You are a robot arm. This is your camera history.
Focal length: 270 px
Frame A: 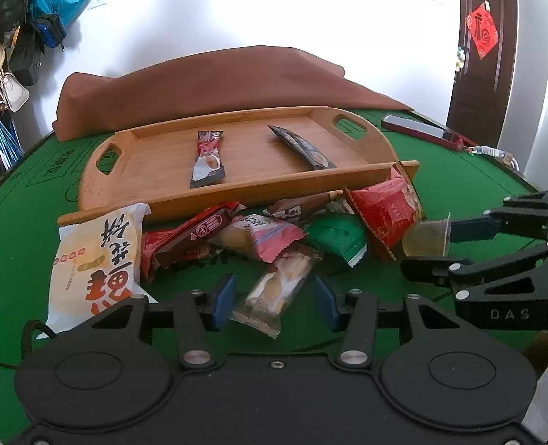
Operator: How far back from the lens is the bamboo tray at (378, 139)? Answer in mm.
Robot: 300mm.
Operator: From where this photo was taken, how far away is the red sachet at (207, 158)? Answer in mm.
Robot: 277mm.
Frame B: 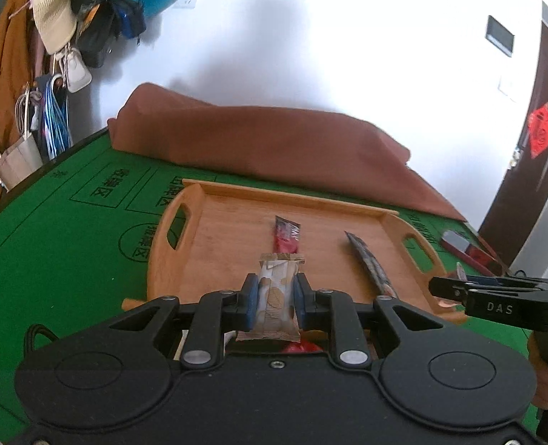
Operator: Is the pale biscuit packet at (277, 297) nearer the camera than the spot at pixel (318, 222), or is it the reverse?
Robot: The pale biscuit packet at (277, 297).
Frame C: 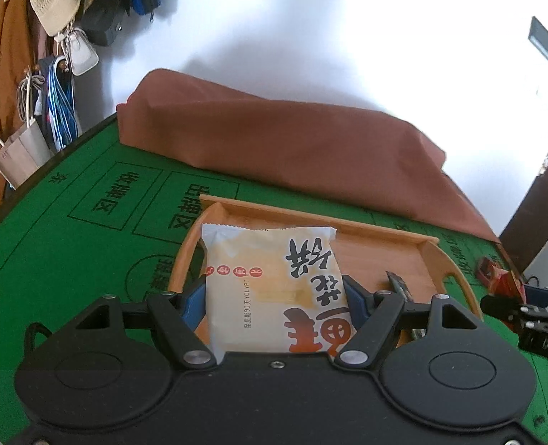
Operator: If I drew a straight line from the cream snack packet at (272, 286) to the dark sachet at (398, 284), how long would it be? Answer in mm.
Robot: 221mm.
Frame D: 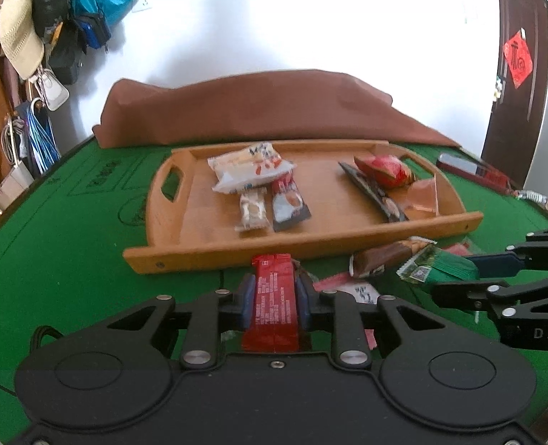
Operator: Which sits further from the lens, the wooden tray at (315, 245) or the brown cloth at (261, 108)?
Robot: The brown cloth.
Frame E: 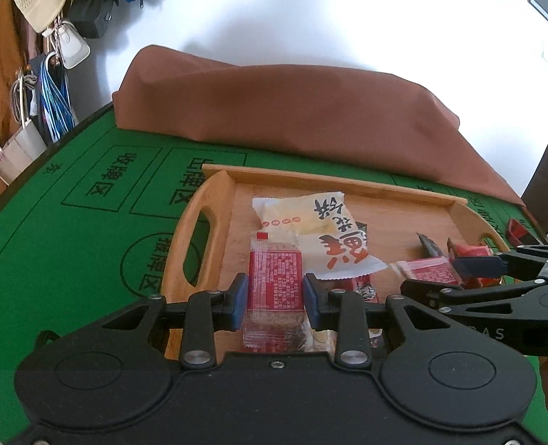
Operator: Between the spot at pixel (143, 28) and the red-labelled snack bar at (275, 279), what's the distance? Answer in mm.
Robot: 952mm.
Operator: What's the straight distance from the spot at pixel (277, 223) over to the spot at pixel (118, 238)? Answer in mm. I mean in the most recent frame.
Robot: 161mm.
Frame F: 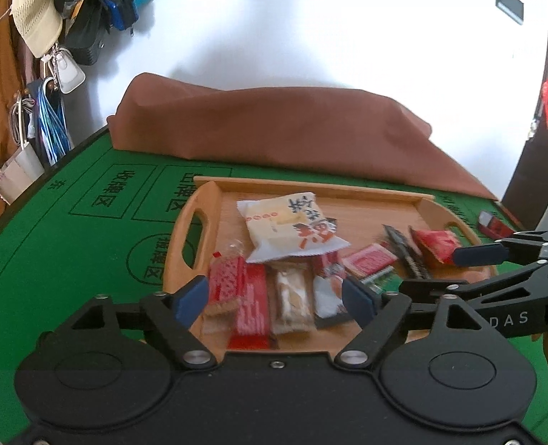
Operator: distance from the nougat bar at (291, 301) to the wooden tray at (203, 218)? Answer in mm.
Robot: 140mm.
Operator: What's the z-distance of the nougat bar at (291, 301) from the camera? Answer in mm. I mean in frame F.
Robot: 211mm.
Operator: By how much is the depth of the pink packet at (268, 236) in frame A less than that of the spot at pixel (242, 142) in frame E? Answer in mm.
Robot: 218mm.
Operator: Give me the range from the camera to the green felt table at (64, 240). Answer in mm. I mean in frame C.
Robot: 260mm.
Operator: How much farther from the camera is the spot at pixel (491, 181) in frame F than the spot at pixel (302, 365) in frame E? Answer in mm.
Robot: 979mm.
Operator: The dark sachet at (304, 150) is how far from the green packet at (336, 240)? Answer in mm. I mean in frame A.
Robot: 151mm.
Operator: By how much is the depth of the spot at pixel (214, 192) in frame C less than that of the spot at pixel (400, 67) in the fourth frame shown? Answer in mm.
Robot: 490mm.
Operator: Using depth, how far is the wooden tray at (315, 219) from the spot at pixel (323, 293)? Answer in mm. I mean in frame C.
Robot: 231mm.
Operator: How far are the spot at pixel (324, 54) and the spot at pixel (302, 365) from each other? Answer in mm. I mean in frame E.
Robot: 876mm.
